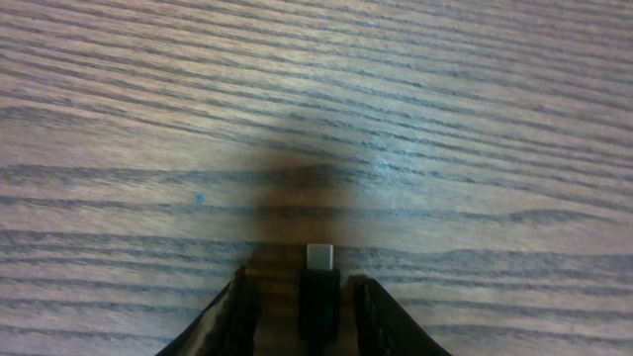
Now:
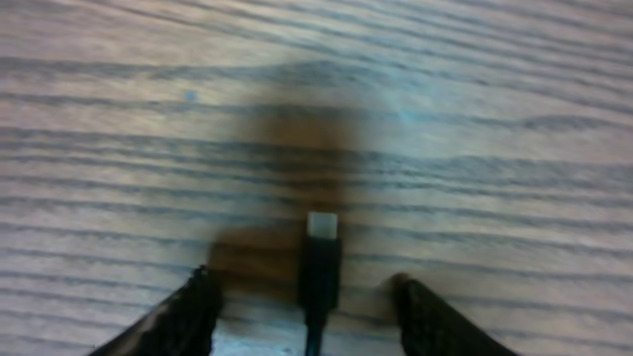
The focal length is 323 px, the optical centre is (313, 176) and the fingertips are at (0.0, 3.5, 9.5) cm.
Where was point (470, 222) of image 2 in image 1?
[469, 314]
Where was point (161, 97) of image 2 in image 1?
[171, 199]
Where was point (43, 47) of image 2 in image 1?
[62, 156]
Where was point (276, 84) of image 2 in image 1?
[278, 186]
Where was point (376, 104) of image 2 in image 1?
[373, 203]
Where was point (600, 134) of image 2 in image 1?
[582, 226]
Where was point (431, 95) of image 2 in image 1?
[423, 193]
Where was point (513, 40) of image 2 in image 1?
[494, 142]
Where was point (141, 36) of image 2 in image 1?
[155, 143]
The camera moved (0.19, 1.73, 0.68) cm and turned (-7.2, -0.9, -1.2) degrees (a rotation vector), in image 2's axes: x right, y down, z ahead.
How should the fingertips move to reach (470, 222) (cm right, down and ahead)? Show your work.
Same point in image 1: (469, 314)
Lens distortion: small
Corrected for the turn = (469, 314) rotated by (7.2, 0.9, 1.2) degrees = (466, 272)
Shift in y = 272 - 222 = 50 px
Pixels from centre = 272 - 176 = 96 px
Depth = (focal length × move down - pixels from centre × move ahead) / shift = (323 × 1.73 - 96 × 0.68) / 50 = (558.79 - 65.28) / 50 = 493.51 / 50 = 9.9 cm
Right of the camera = (x - centre x) × depth / focal length = (470 - 313) × 9.9 / 323 = 4.8 cm
Down from the camera = (y - centre y) × depth / focal length = (222 - 176) × 9.9 / 323 = 1.4 cm
Offset = (right, down, depth) - fingertips = (4.8, 1.4, 9.9) - (0.0, 3.5, 9.5) = (4.8, -2.1, 0.4) cm
Between the fingers? maybe
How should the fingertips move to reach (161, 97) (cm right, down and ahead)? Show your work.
Same point in image 1: (171, 199)
Lens distortion: small
Corrected for the turn = (171, 199) rotated by (7.2, 0.9, 1.2) degrees = (177, 155)
Shift in y = 155 - 97 = 58 px
Pixels from centre = 155 - 176 = -21 px
Depth = (focal length × move down - pixels from centre × move ahead) / shift = (323 × 1.73 - (-21) × 0.68) / 58 = (558.79 - (-14.28)) / 58 = 573.07 / 58 = 9.9 cm
Right of the camera = (x - centre x) × depth / focal length = (161 - 313) × 9.9 / 323 = -4.7 cm
Down from the camera = (y - centre y) × depth / focal length = (97 - 176) × 9.9 / 323 = -2.4 cm
Offset = (right, down, depth) - fingertips = (-4.7, -2.4, 9.9) - (0.0, 3.5, 9.5) = (-4.7, -5.9, 0.4) cm
Between the fingers? no
